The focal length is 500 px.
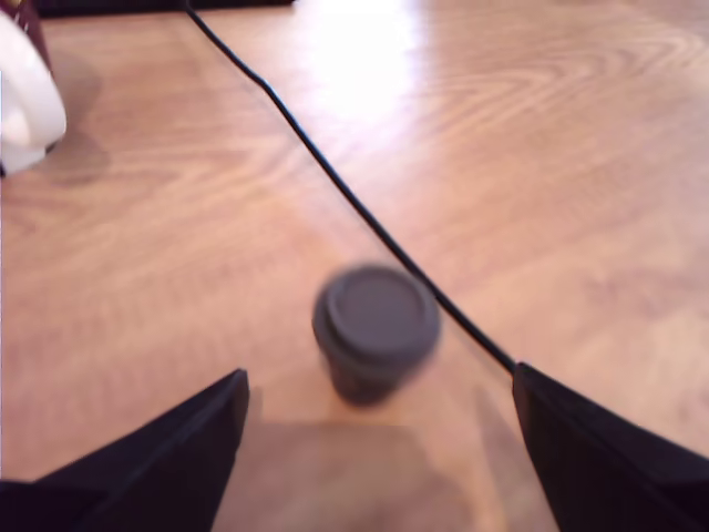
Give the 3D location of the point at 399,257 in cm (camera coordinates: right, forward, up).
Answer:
(1.7, 20.9, 0.3)

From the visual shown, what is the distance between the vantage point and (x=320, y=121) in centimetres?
27.2

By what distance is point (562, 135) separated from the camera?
0.285 metres

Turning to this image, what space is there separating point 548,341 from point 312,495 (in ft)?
0.337

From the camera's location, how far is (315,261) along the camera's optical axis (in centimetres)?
20.6

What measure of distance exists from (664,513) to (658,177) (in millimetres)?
240

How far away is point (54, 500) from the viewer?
65 mm

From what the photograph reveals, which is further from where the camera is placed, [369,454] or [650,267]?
[650,267]

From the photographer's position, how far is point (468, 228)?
0.226m

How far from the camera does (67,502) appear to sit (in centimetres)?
6.7

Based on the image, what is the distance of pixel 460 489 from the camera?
15.0 cm

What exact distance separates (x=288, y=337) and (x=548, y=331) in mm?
99

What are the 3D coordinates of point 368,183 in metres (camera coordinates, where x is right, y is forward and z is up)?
(0.005, 0.241, 0.039)

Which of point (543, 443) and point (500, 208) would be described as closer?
point (543, 443)

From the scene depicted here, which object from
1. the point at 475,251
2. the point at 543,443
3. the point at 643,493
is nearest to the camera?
the point at 643,493

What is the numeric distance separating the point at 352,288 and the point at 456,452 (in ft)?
0.214

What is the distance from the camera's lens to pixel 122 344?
0.565 ft

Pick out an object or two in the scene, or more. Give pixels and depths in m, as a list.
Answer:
- capsule (377, 321): 0.129 m
